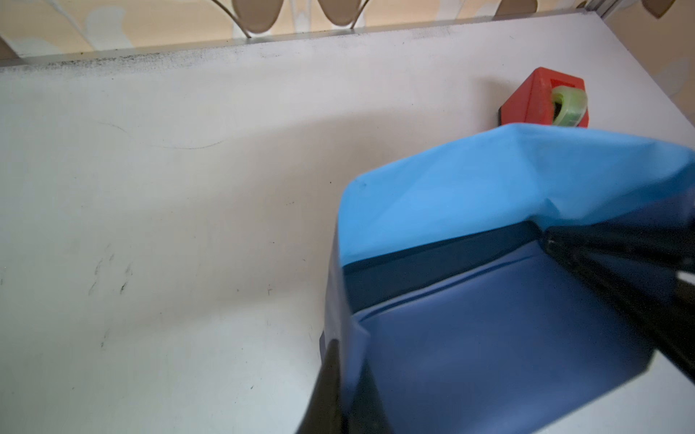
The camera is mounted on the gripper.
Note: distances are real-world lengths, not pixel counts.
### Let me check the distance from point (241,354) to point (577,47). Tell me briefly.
Estimated: 66.0 centimetres.

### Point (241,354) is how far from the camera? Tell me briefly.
21.0 centimetres.

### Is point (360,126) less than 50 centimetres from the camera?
Yes.

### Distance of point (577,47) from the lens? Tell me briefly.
About 41.8 centimetres from the camera.

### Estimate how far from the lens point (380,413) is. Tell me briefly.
Somewhere near 6.0 centimetres.

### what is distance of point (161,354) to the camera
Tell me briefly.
Point (161,354) sits about 20.4 centimetres away.

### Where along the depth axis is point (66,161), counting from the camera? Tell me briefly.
Depth: 25.1 centimetres.

